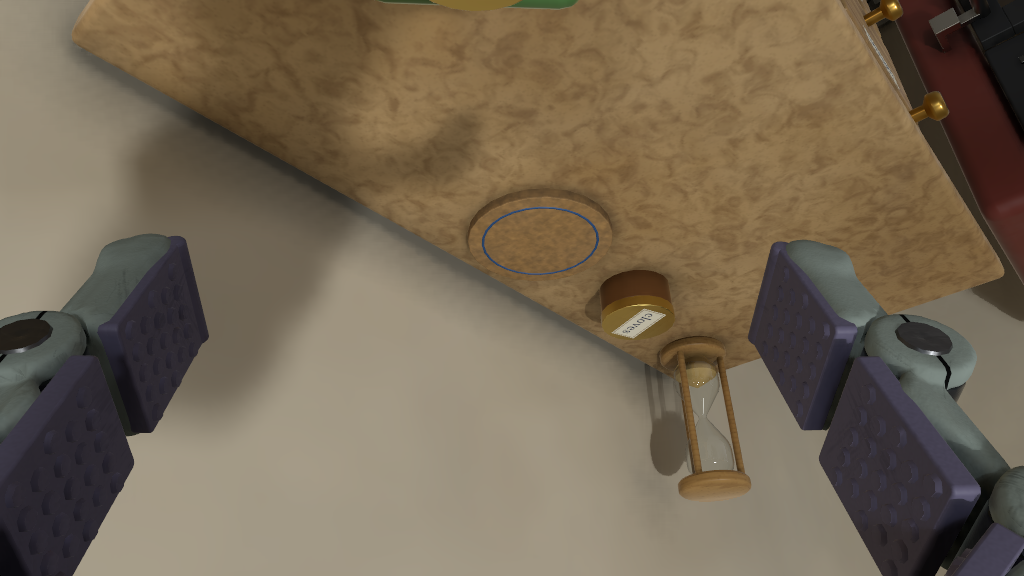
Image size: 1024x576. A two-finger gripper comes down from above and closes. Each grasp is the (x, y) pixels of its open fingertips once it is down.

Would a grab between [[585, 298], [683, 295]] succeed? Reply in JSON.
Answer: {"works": true}

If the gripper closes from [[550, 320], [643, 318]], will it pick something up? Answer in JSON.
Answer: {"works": false, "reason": "slips"}

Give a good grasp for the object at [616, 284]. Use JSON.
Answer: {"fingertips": [[584, 301], [685, 289]]}

